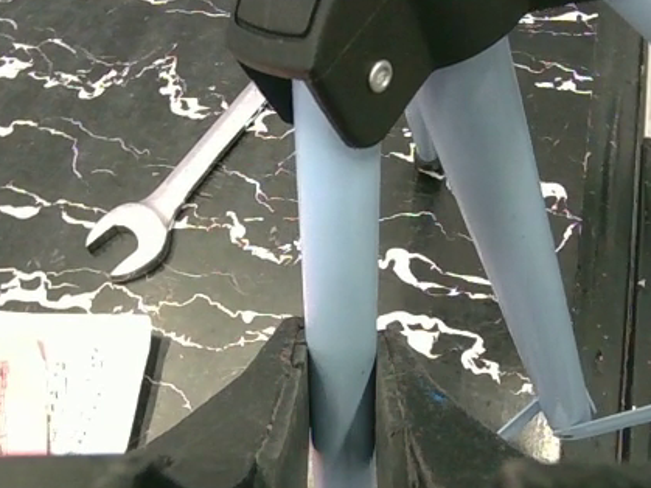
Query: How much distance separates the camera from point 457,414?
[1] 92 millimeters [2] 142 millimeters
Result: 1
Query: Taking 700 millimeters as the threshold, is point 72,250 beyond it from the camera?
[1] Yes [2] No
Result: 2
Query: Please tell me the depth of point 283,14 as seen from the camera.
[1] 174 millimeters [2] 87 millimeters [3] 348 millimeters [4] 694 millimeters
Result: 2
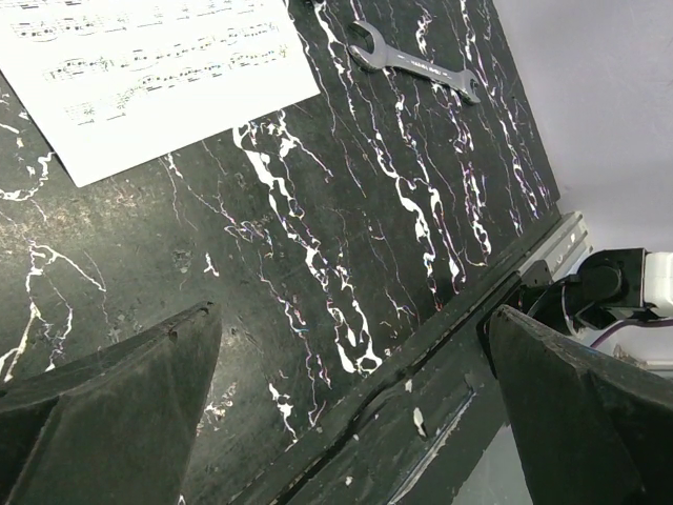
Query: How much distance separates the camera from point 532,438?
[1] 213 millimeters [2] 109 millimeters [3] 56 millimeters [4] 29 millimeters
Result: 2
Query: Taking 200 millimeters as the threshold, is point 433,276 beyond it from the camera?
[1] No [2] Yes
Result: 2
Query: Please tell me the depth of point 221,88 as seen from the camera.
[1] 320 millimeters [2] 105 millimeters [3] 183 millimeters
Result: 1
